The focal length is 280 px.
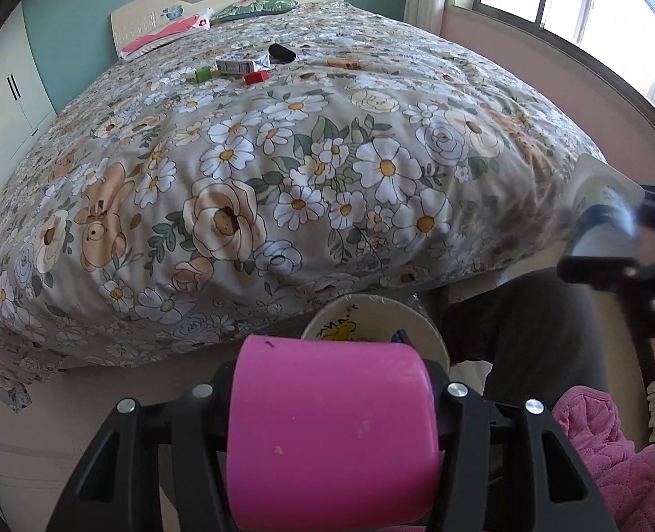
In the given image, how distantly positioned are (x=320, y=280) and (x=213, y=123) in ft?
0.843

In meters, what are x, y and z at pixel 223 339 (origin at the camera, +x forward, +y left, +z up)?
(0.430, 0.178, -0.124)

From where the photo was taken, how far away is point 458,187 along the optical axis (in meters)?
0.286

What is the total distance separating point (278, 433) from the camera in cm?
5.5

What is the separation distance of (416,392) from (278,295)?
0.294 metres

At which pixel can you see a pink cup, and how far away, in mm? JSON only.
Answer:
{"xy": [330, 433], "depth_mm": 56}

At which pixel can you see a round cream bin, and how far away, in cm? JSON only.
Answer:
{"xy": [424, 331], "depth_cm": 44.1}

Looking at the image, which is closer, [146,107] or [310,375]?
[310,375]

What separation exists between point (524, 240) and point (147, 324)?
61.8cm

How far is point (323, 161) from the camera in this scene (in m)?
0.274

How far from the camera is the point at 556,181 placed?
305 mm

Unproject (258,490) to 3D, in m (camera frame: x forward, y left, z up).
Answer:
(0.045, 0.016, -0.051)

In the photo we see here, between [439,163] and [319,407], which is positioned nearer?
[319,407]

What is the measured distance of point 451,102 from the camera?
0.328 meters

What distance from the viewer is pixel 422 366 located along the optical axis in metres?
0.077

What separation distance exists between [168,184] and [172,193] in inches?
0.58

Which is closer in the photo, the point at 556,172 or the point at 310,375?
the point at 310,375

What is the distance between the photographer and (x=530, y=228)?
14.77 inches

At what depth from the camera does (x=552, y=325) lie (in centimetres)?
26.6
